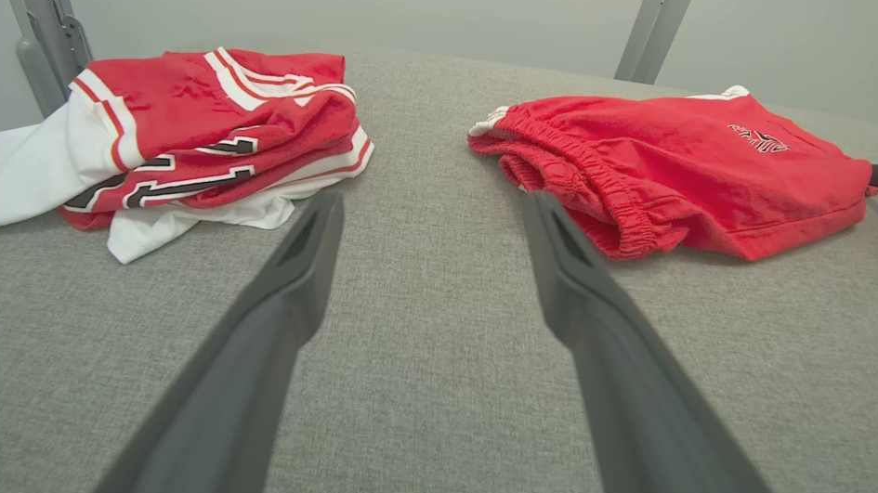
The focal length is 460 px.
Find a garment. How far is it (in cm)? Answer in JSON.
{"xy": [699, 173], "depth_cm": 26.4}
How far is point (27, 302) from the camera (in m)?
0.20
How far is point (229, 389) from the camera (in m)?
0.06
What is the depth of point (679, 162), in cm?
26.8
